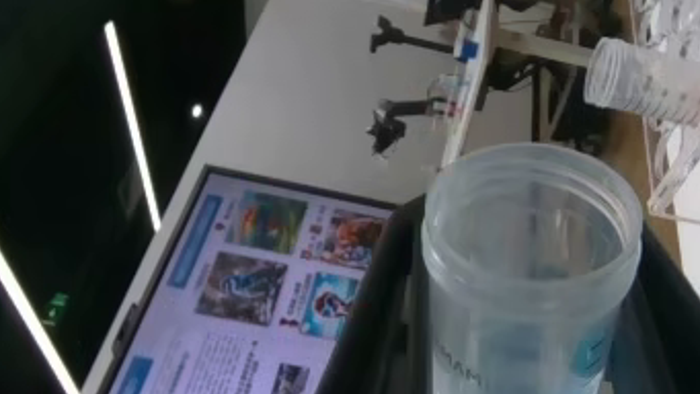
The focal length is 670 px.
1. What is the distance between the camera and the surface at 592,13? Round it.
322 cm
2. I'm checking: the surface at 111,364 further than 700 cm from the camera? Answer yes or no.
no
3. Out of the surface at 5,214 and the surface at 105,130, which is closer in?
the surface at 5,214
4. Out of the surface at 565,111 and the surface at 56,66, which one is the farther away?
the surface at 56,66
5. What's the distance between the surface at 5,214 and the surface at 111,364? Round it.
238 cm
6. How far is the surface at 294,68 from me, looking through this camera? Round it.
456 cm
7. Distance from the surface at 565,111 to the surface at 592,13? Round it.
64 cm
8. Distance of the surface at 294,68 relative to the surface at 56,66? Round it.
179 cm
